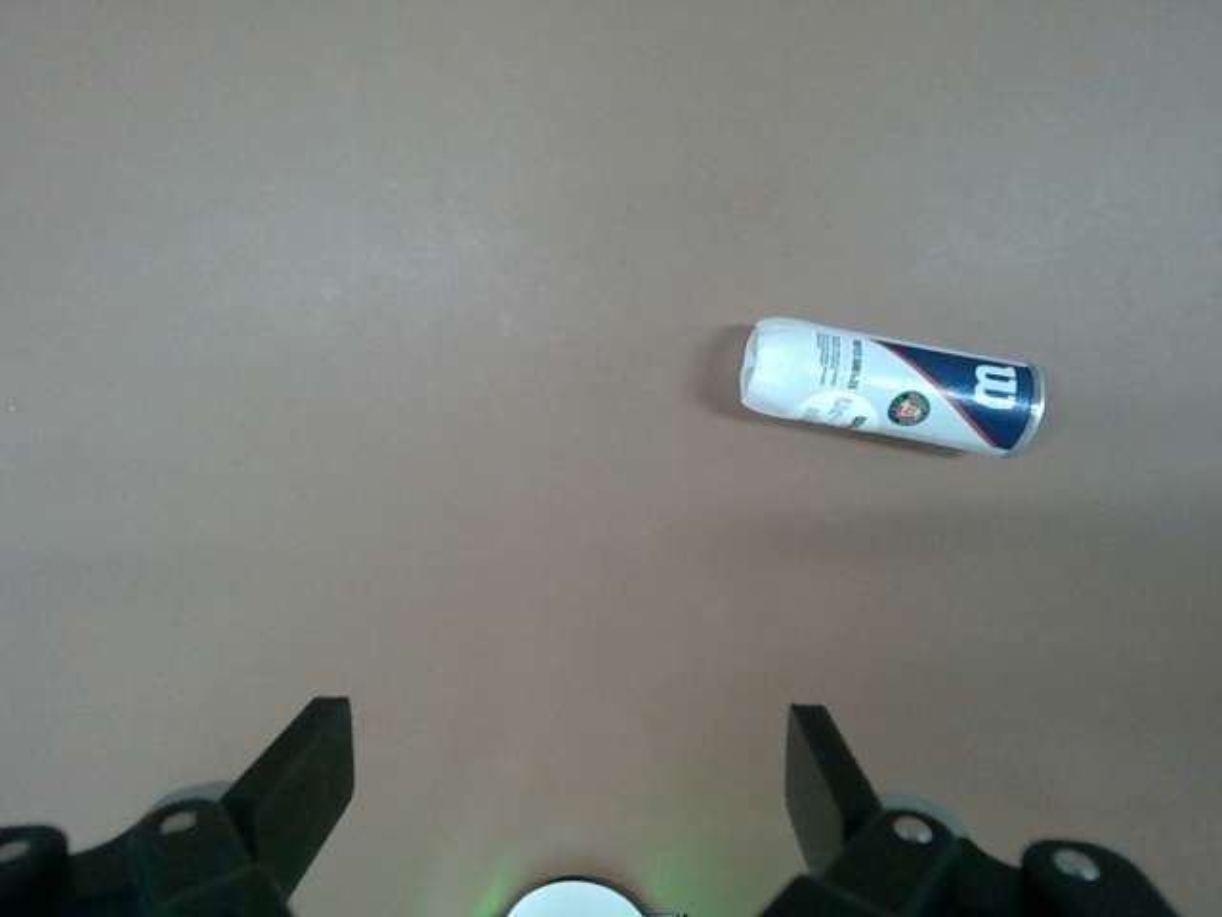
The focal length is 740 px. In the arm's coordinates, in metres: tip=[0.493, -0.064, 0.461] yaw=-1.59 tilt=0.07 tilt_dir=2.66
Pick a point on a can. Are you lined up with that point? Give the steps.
Can: at (816, 373)
Going straight down, the gripper lands at: (621, 459)
Error right in the picture ≈ 0.146 m
Error up in the picture ≈ 0.071 m
Picture right, in the arm's axes = (cos(yaw), sin(yaw)) = (cos(-1.59), sin(-1.59)) = (-0.019, -1.000)
Picture up, in the arm's axes = (-sin(yaw), cos(yaw)) = (1.000, -0.019)
Move = error right * picture right + error up * picture up = 0.146 * (-0.019, -1.000) + 0.071 * (1.000, -0.019) = (0.068, -0.147) m
Goal = tip + move = (0.493, -0.064) + (0.068, -0.147) = (0.561, -0.211) m
Distance to move = sqrt(0.068^2 + (-0.147)^2) = 0.162 m
Lined up (within 0.02 m)? 0.162 >= 0.02, so no
